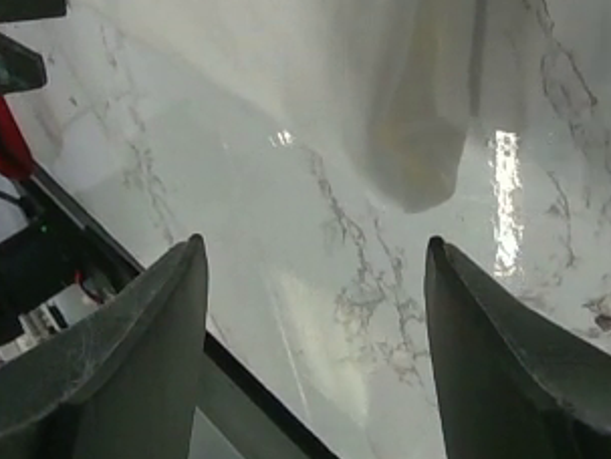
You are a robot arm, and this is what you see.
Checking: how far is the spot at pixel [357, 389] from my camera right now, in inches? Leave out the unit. 13
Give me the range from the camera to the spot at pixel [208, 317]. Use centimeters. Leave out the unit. 46
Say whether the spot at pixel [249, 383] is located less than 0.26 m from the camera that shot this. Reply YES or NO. NO
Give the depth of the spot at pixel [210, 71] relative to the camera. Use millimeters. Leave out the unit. 182
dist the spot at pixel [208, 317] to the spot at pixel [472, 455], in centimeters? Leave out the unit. 36
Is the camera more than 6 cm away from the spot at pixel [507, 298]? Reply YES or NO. YES
